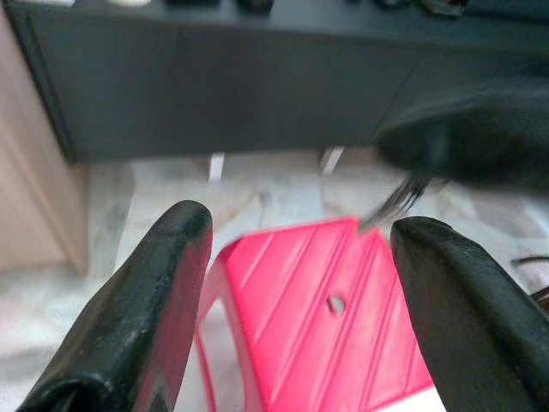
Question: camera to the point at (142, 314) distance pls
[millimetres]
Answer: Roughly 57 millimetres.

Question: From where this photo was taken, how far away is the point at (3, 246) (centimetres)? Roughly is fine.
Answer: It's roughly 65 centimetres from the lens.

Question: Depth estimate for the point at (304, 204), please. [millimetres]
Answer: 1149 millimetres from the camera.

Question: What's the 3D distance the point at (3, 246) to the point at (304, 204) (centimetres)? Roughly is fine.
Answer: That's roughly 79 centimetres.

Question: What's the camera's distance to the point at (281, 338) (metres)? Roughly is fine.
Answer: Its depth is about 0.44 metres.

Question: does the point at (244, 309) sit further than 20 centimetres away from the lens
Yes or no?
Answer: Yes

